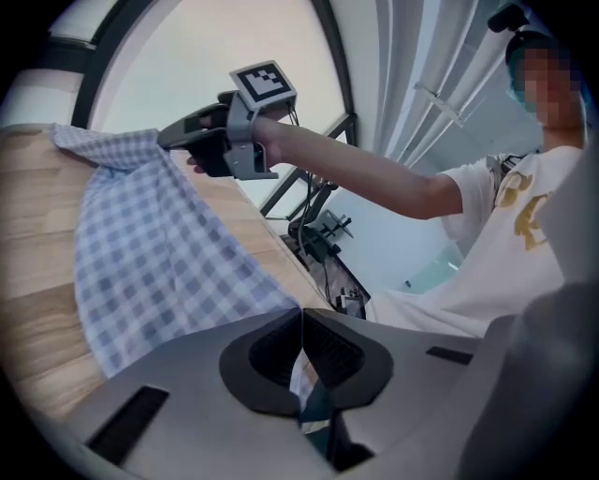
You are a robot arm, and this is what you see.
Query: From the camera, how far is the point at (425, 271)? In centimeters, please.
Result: 252.3 centimeters.
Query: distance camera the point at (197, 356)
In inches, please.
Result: 1.7 inches.
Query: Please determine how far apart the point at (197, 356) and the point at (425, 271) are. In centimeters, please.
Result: 382.0 centimeters.
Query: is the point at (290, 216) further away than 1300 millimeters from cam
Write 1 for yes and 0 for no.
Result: 1
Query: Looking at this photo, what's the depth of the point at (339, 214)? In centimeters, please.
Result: 312.2 centimeters.
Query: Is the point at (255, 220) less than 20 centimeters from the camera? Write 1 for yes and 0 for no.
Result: 0
